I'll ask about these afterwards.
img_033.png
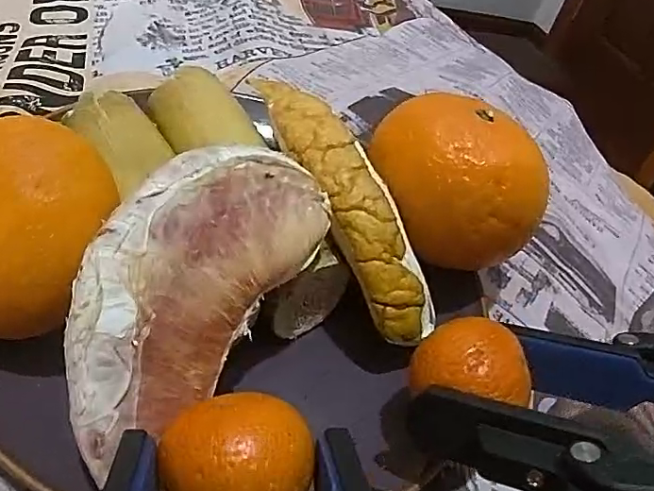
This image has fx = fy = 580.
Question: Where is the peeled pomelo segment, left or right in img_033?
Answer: left

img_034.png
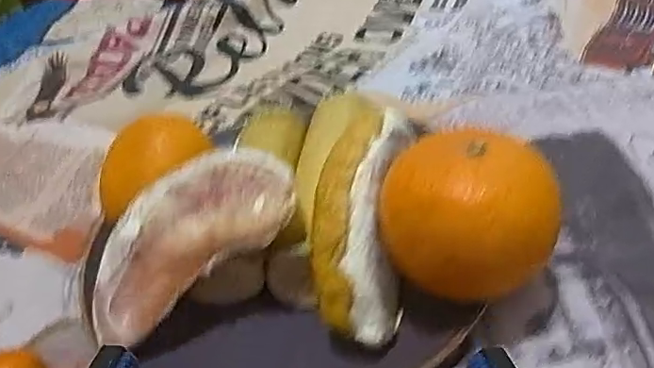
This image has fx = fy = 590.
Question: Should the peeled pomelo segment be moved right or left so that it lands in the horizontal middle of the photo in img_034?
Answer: right

